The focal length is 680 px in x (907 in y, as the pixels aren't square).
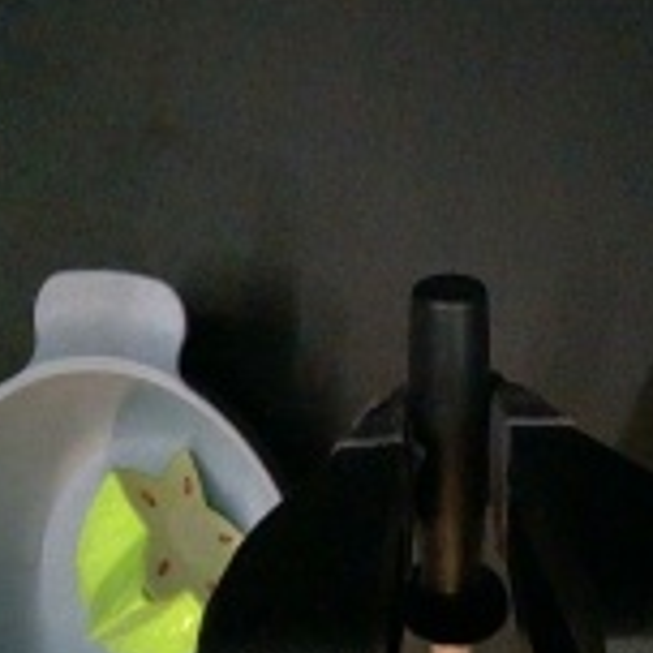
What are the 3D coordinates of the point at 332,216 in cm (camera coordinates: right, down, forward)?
(0.3, -3.0, 25.0)

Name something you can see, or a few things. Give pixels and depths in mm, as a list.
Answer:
- blue bowl [57, 582]: 249 mm
- sharpener [444, 393]: 117 mm

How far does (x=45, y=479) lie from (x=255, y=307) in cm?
8.2

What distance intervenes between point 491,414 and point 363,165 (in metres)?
0.141

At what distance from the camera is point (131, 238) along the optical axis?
0.259 meters

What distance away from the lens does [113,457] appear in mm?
239

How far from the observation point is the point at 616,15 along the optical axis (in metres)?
0.236

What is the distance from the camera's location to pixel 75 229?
0.859 feet

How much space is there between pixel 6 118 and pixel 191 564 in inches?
5.58

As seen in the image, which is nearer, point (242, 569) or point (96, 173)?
point (242, 569)

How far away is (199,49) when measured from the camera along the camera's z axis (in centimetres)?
25.6

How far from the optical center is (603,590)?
0.072 metres

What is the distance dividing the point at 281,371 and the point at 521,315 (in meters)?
0.090

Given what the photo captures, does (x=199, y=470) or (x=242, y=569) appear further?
(x=199, y=470)

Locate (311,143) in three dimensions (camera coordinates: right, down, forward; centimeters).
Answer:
(-0.5, -5.0, 25.0)

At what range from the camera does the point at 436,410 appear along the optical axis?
11.8 centimetres

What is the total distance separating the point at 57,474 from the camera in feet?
0.785

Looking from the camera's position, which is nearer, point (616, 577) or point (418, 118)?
point (616, 577)
